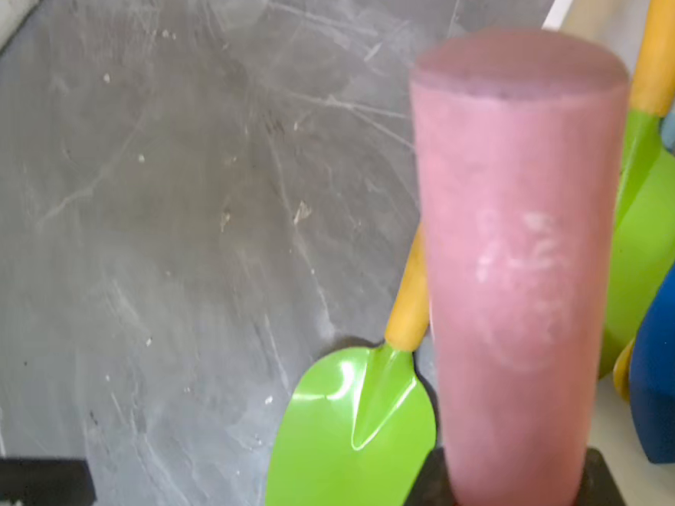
Please report the distance between the lens and point 191,446. Reply in plain English. Answer: About 0.308 meters from the camera.
What's the camera's distance to point 309,172? Reply in plain English. Answer: About 0.275 meters from the camera.
Find the depth of point 26,278. Reply in plain English. Answer: 0.357 meters, roughly.
In this picture, how far from the camera is point 136,207? Reply in plain English. Answer: 0.323 meters from the camera.
Given point 277,364 and point 76,223, return the one closer to the camera. Reply in plain English. Answer: Point 277,364 is the nearer one.
How far is point 319,68 from where the picture was taken? Reply in plain English. Answer: Roughly 0.272 meters from the viewpoint.
